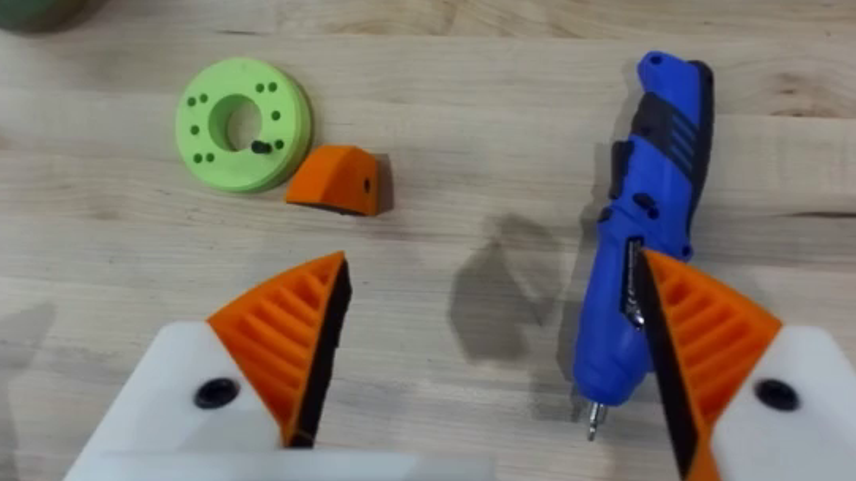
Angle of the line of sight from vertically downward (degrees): 13
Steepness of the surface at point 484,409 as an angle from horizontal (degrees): 0
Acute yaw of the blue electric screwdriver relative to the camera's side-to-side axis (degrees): 79
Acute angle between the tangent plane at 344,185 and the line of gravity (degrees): 1
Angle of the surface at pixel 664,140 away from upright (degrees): 86
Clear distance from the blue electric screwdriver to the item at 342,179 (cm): 13.6
